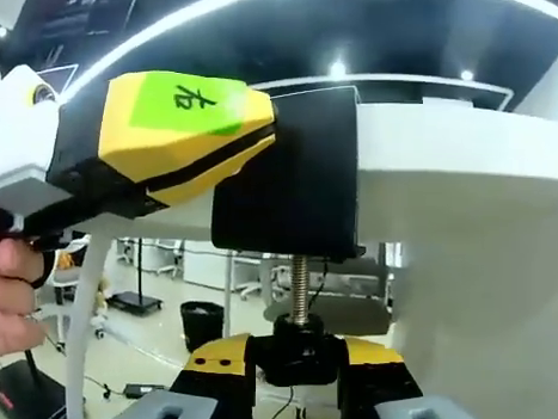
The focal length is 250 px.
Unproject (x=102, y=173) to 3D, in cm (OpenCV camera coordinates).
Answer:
(-4.4, -0.9, 5.1)

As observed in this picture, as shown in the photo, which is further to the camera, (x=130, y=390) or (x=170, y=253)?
(x=170, y=253)

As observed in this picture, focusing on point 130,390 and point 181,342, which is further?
point 181,342

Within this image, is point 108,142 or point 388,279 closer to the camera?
point 108,142

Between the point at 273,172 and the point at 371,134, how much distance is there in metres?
0.03

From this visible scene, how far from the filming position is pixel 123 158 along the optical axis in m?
0.05

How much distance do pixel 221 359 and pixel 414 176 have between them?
93mm

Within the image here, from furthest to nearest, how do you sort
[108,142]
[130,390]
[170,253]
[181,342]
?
[170,253] > [181,342] > [130,390] > [108,142]

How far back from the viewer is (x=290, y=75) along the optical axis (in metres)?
3.05

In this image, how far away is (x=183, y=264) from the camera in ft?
10.31

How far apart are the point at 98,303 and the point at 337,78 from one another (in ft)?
10.97

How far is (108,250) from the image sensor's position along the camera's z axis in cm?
52.2

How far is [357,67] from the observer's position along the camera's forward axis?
271.9 cm

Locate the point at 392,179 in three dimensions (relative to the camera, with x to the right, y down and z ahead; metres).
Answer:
(0.037, -0.010, 0.076)

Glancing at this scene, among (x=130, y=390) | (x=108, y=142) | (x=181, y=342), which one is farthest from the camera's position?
(x=181, y=342)

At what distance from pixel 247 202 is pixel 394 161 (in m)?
0.05

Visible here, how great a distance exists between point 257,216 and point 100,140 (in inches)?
1.98

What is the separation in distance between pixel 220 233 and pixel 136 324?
1.87 metres

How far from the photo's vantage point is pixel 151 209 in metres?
0.08

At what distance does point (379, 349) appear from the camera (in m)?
0.08

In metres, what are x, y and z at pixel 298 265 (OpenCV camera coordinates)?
(0.007, 0.021, 0.095)

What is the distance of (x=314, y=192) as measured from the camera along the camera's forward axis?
7.2 centimetres

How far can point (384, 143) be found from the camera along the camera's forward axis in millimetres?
70
